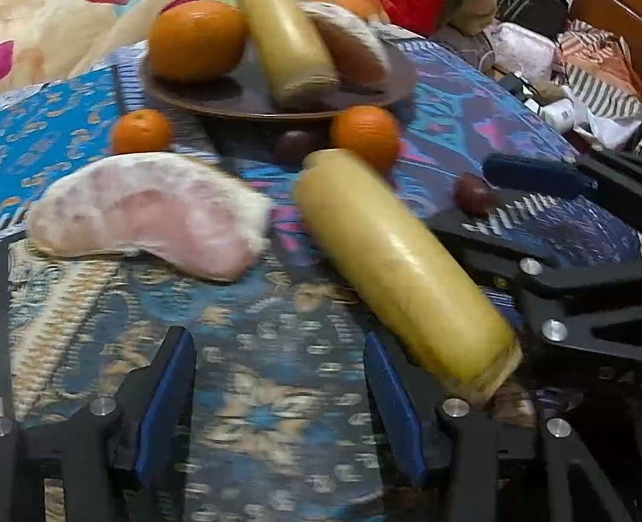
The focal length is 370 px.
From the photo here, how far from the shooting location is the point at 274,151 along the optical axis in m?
0.185

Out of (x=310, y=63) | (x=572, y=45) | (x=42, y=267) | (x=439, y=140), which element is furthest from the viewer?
(x=572, y=45)

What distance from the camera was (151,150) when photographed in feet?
0.529

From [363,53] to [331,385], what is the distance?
0.190 meters

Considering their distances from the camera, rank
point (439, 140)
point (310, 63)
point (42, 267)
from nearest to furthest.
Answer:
1. point (42, 267)
2. point (310, 63)
3. point (439, 140)

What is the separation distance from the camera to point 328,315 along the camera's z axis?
0.443 ft

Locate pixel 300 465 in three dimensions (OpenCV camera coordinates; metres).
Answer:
(-0.005, 0.063, 0.101)

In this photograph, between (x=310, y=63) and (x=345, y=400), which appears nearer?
(x=345, y=400)

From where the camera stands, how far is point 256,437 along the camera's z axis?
0.345 feet

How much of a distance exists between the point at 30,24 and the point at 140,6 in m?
0.202

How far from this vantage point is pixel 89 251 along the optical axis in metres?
0.135

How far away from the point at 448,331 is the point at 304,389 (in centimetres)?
5.0

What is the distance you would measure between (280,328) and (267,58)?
14.6cm

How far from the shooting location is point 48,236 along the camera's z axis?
13.0 cm

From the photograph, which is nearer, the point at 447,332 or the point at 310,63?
the point at 447,332

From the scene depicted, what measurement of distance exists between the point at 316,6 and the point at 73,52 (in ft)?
1.188

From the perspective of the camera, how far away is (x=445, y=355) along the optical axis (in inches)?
3.97

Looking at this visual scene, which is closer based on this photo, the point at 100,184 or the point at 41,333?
the point at 41,333

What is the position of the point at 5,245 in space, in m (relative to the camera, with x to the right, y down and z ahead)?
(-0.153, -0.005, 0.132)

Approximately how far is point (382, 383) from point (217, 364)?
0.056 meters

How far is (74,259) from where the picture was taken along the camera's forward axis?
135 millimetres

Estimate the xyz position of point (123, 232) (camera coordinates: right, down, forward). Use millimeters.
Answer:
(-81, -11, 136)

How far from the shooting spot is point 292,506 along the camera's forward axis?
3.59 inches
